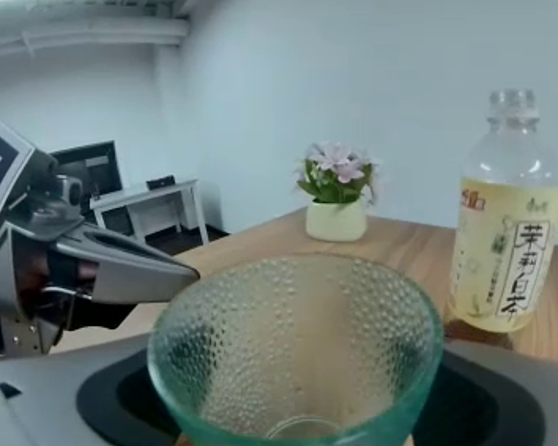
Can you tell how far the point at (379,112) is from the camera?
0.99m
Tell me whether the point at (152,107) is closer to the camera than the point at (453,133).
No
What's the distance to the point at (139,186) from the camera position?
2.39m
